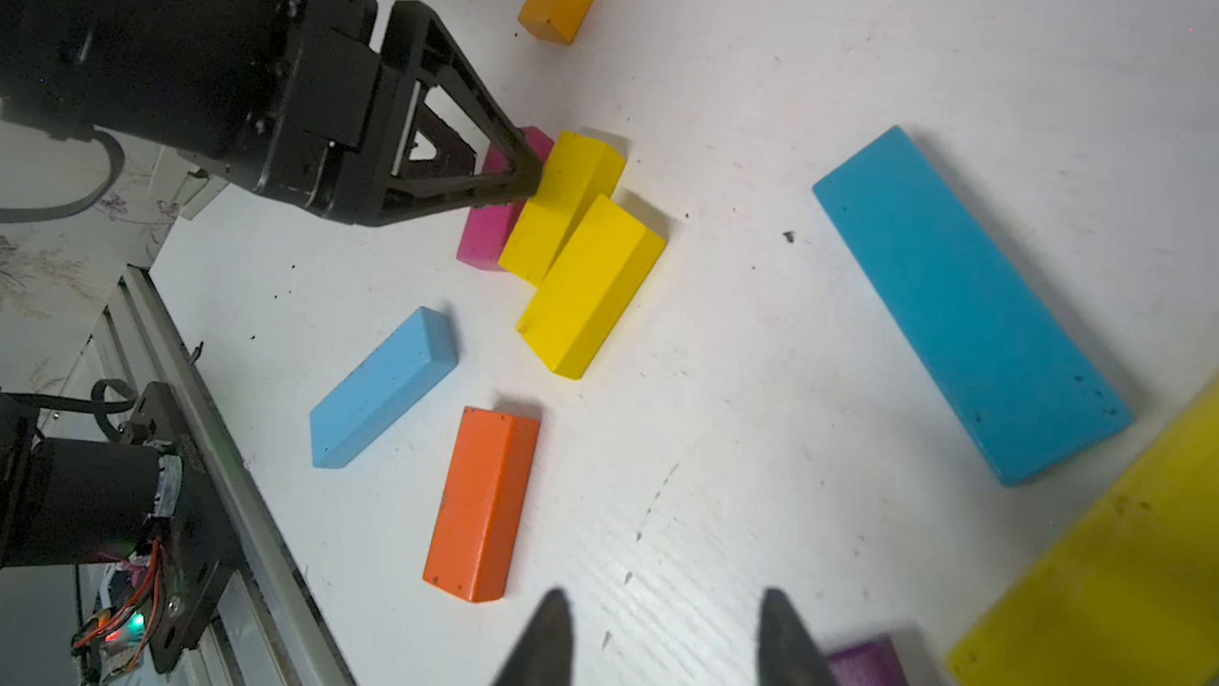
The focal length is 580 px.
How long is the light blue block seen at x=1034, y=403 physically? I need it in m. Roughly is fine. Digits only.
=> 0.09
